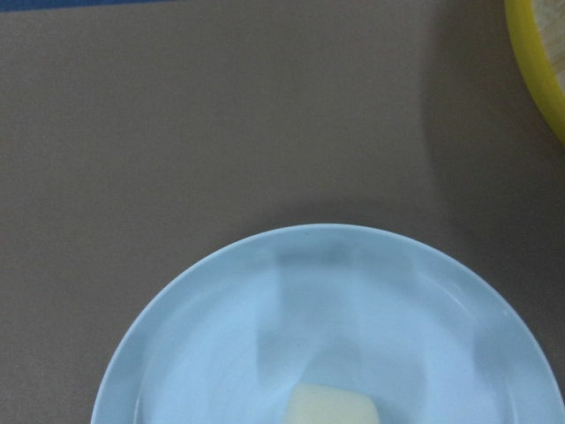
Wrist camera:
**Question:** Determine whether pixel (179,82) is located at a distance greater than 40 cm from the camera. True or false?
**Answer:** False.

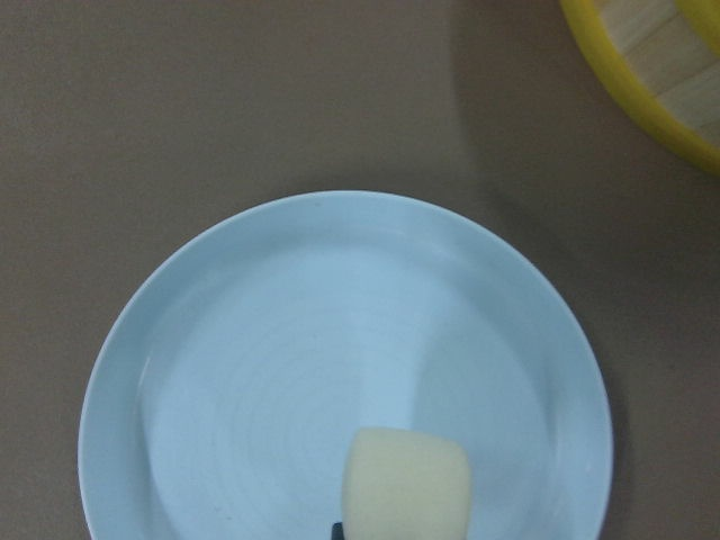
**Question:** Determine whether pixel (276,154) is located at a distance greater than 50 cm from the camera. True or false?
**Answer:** False.

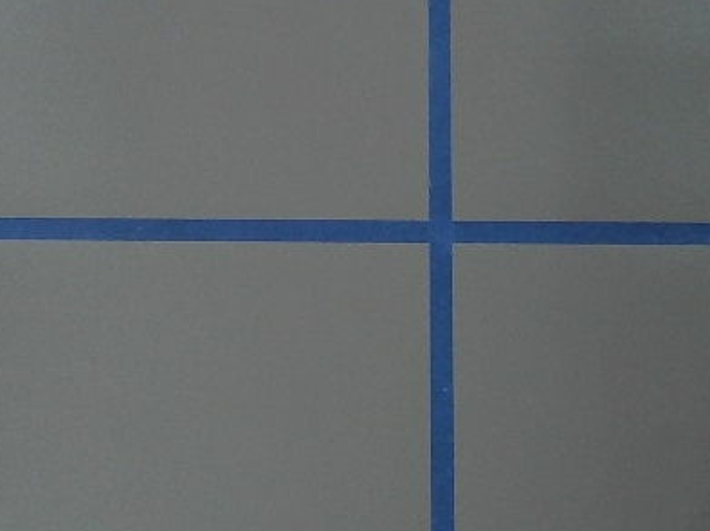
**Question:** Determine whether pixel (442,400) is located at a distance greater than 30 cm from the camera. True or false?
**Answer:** True.

